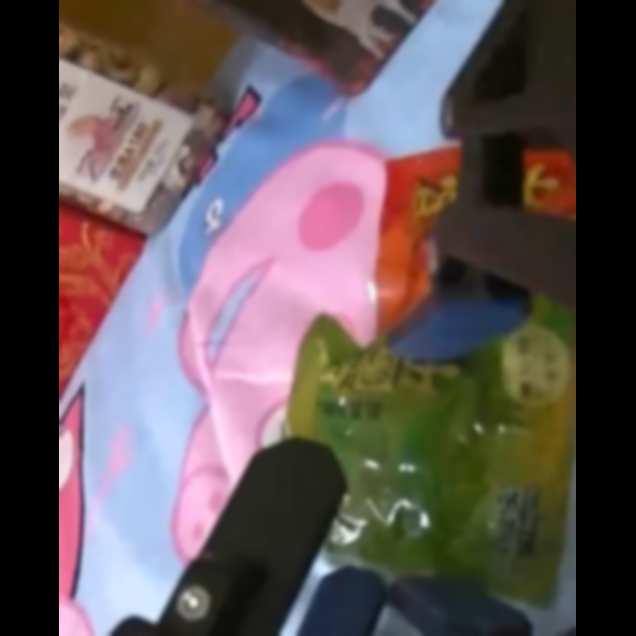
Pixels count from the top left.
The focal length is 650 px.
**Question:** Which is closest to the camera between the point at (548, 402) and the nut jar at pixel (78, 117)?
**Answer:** Pretty sure it's the point at (548, 402).

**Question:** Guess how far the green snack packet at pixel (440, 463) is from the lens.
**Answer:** About 142 mm.

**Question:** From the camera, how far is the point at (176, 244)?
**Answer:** Maybe 335 mm.

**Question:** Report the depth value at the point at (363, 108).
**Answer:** Maybe 239 mm.

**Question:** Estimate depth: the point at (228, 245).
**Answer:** Depth: 283 mm.

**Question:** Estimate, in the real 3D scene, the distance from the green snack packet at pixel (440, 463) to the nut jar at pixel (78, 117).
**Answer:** The distance is about 258 mm.

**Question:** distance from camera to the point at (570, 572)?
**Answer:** The point at (570, 572) sits about 122 mm away.

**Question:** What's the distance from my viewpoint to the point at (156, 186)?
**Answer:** Approximately 345 mm.

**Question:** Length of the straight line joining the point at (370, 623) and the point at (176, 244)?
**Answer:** Approximately 236 mm.

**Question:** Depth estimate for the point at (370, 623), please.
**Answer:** I'd say 146 mm.

